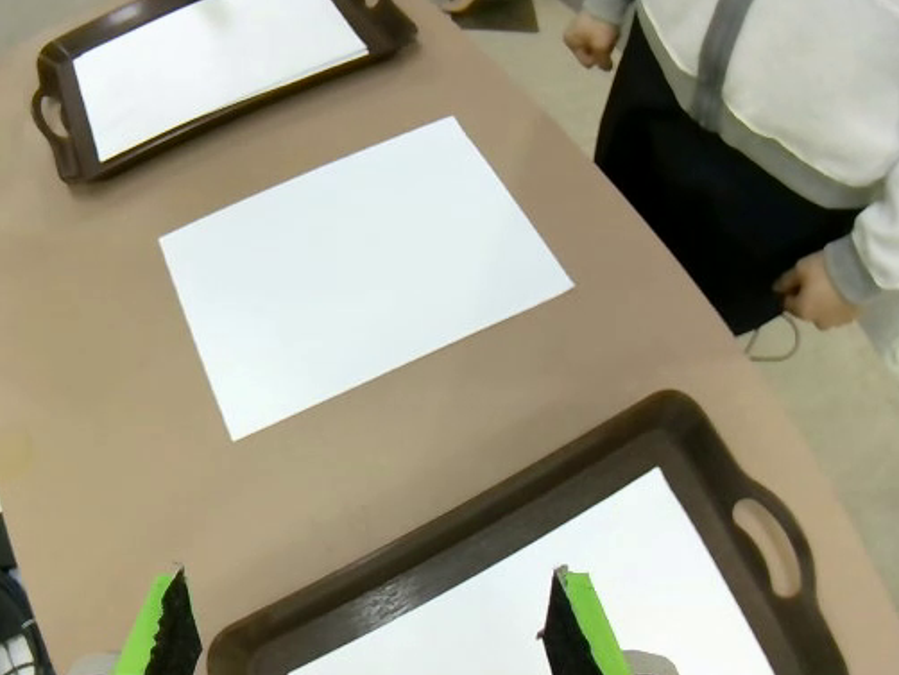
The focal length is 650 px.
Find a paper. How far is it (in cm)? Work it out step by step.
Pixel: (359, 267)
Endpoints: (196, 339), (513, 198)
Span in pixels = √((513 - 196)² + (339 - 198)²) = 347 px
Actual span ≈ 29.5 cm
Depth = focal length × actual span / span in pixels = 650 × 29.5 / 347 = 55.3 cm
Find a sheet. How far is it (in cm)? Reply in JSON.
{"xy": [271, 31], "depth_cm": 63.9}
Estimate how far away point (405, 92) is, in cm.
59.2
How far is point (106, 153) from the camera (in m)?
0.594
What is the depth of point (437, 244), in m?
0.523
